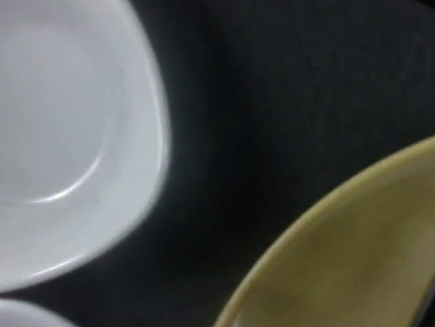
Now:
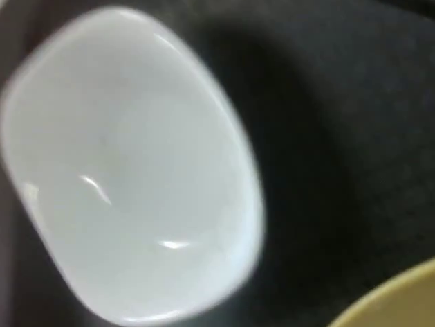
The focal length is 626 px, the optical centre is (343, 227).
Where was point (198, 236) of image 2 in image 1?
[63, 190]
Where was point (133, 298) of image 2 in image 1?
out of view
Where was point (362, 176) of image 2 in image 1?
[274, 129]
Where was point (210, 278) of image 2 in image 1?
[83, 233]
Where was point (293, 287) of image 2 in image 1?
[178, 252]
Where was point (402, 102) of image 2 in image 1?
[323, 55]
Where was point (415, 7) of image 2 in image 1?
out of view
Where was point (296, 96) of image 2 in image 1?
[207, 40]
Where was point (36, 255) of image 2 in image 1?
out of view
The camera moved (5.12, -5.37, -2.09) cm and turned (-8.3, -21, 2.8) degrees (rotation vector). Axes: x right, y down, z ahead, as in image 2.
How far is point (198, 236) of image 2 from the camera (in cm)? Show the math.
In image 1: (63, 190)
Lens distortion: small
Without the rotation = (63, 190) rotated by (8.3, 21, -2.8) degrees = (303, 111)
Parallax in y = 111 - 236 = -125 px
Pixels from centre = 111 - 227 = -116 px
Depth = (focal length * move down - pixels from centre * move ahead) / parallax = (626 * (-5.37) - (-116) * (-2.09)) / (-125) = (-3361.62 - 242.44) / (-125) = -3604.06 / (-125) = 28.8 cm
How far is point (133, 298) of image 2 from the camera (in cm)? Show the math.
In image 1: out of view, so can't triangulate
Depth by eye ~ 29.9 cm
